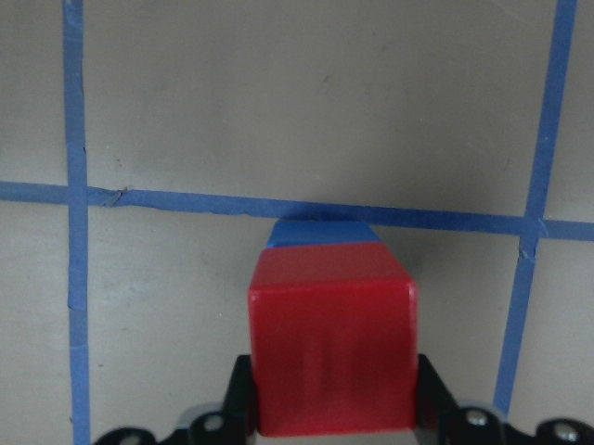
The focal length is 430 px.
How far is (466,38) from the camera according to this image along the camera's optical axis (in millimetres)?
209

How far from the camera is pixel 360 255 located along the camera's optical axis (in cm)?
15.4

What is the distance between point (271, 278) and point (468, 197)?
0.135 metres

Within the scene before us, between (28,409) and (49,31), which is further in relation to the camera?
(28,409)

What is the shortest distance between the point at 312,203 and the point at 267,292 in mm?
104

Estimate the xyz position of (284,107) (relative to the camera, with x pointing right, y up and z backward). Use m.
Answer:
(-0.007, 0.058, -0.215)

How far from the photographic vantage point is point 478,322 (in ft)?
0.772

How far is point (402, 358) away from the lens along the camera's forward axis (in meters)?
0.128

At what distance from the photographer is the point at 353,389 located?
0.129 m

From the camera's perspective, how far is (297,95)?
0.702ft

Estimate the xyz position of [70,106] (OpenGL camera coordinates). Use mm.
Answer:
(-114, 58, -215)

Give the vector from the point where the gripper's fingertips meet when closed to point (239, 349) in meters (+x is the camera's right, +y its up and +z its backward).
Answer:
(-0.044, -0.012, -0.078)

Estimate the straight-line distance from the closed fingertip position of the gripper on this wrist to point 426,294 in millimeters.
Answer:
94

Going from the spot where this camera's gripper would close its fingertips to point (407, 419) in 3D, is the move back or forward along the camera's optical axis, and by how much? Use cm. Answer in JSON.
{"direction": "back", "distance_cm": 3.0}

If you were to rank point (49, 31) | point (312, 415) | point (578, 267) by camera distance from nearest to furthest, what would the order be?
point (312, 415)
point (49, 31)
point (578, 267)

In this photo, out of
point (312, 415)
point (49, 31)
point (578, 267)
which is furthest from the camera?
point (578, 267)

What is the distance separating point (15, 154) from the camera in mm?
219

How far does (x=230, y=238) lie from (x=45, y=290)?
0.342 ft

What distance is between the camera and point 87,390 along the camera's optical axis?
0.242 meters

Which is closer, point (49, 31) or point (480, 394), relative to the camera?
point (49, 31)

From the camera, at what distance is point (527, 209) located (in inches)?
8.83

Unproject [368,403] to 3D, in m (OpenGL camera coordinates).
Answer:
(0.021, -0.054, -0.129)

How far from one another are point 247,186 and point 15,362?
6.46 inches

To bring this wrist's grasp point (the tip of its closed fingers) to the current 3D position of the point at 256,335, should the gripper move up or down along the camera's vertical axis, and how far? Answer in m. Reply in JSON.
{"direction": "up", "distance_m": 0.025}

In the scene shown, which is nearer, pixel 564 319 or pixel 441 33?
pixel 441 33

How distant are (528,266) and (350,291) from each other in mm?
150

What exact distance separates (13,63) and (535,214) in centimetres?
27.4
